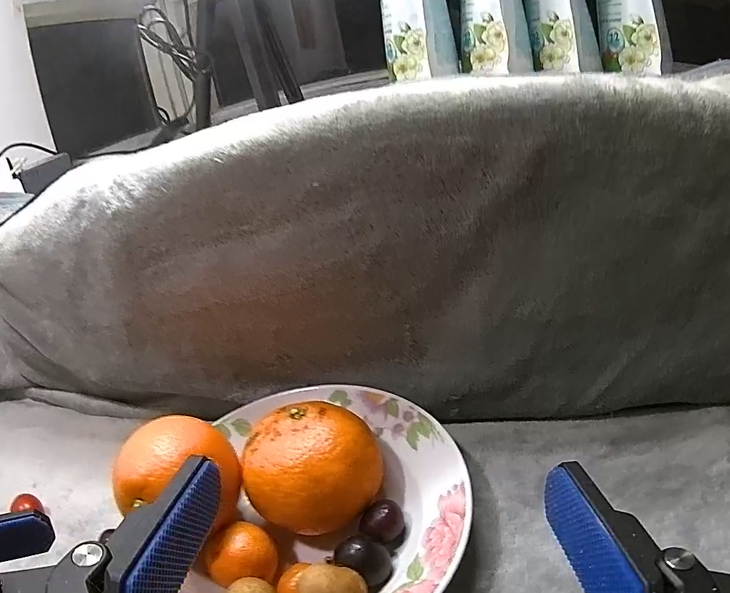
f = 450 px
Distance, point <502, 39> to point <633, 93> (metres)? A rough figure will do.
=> Straight line: 0.18 m.
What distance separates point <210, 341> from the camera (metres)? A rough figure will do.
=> Point <210, 341> sits about 0.27 m away.
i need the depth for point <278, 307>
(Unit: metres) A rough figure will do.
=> Looks like 0.25 m.
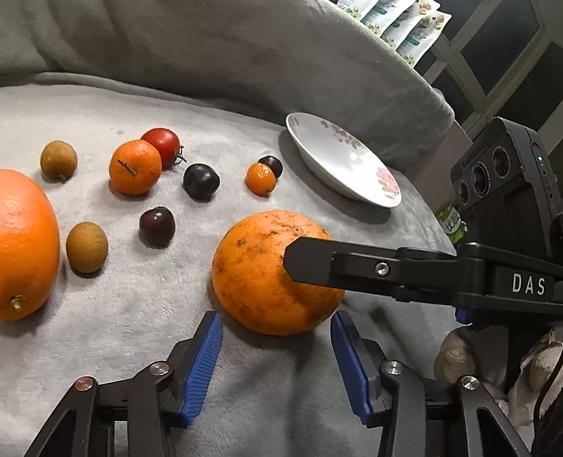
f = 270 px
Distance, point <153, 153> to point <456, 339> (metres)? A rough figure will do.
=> Straight line: 0.22 m.
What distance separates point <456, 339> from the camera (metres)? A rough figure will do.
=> Point <456, 339> sits about 0.12 m away.
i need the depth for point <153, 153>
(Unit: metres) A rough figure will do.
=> Looks like 0.16 m.
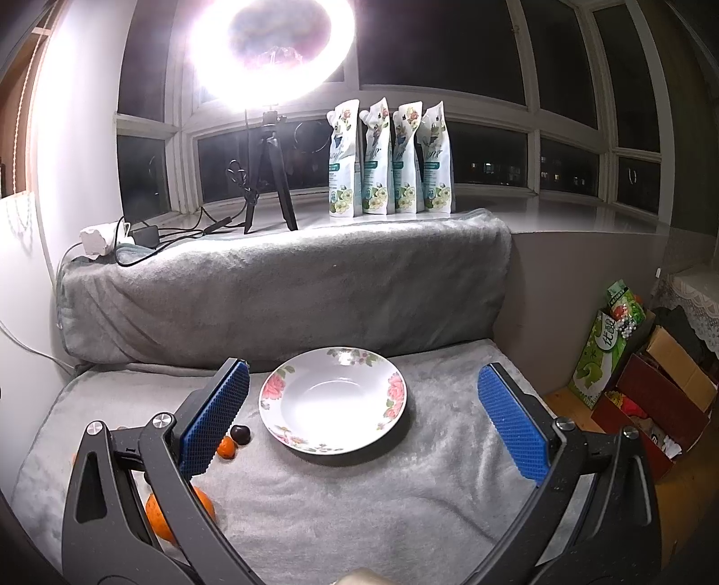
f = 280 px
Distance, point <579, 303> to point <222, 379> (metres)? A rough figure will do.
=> Straight line: 0.65 m.
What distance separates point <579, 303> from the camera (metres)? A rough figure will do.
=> Point <579, 303> sits about 0.47 m away.
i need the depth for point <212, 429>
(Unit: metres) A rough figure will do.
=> Looks like 0.07 m.
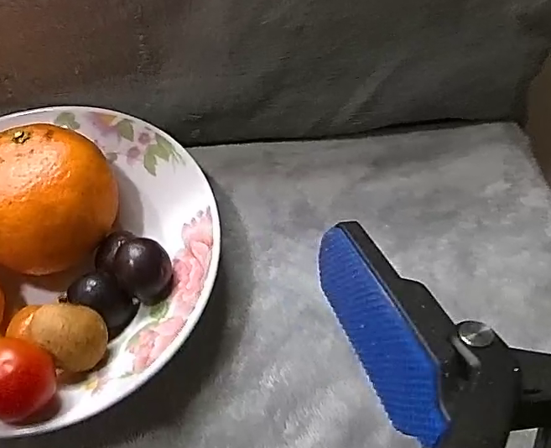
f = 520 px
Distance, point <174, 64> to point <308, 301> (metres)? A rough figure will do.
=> Straight line: 0.13 m.
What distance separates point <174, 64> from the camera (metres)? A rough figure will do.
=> Point <174, 64> sits about 0.24 m away.
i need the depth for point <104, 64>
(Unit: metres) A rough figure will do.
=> Looks like 0.24 m.
